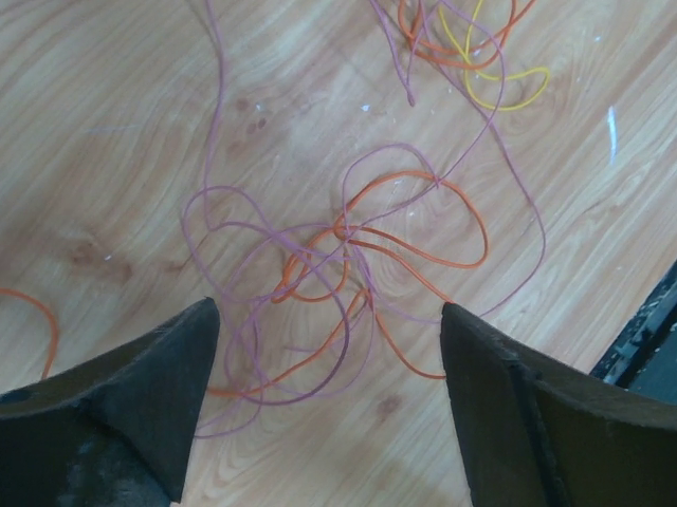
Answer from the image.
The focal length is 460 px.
> I'm trying to tell which is farther from the camera, point (340, 440) or point (504, 367).
point (340, 440)
> What is the Euclidean distance between point (179, 75) and point (532, 342) (m)?
Looks like 0.250 m.
> What's nearer the camera in this picture, point (144, 218) or point (607, 98)?
point (144, 218)
> Tell me the distance from the viewpoint to point (179, 75). Report lengths in m.
Somewhere near 0.190 m.
> I want to know how far point (357, 225) is from the camera. Report lengths in m.
The camera is 0.231 m from point (357, 225).
